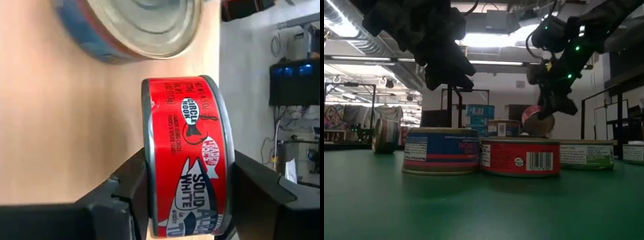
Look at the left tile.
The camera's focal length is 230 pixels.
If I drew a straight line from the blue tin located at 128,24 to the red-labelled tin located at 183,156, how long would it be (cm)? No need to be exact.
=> 8 cm
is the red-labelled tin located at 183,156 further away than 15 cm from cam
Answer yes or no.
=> no
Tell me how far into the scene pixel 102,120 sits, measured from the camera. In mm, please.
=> 159 mm
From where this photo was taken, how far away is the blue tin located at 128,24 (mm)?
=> 123 mm
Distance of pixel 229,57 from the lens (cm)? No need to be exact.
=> 186 cm
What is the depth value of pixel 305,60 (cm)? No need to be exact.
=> 220 cm
